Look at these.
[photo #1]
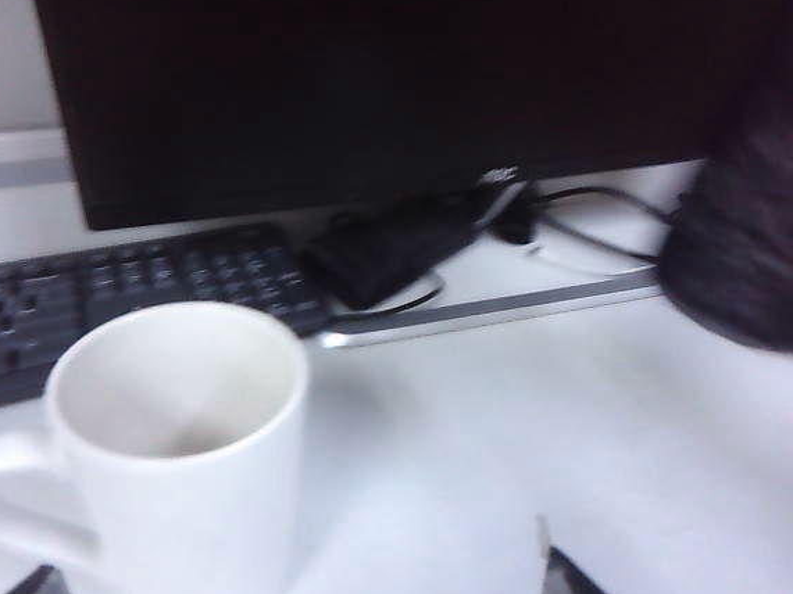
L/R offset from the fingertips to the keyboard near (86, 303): 16.8 centimetres to the left
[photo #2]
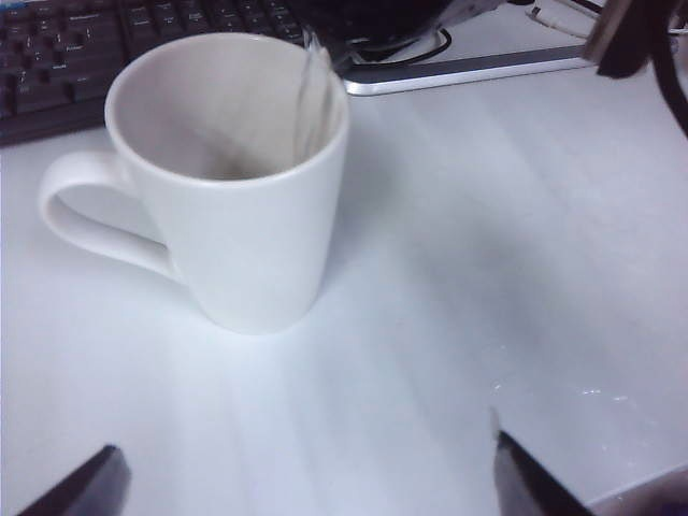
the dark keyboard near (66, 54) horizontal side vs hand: Left
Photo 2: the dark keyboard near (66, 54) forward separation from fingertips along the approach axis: 28.9 centimetres
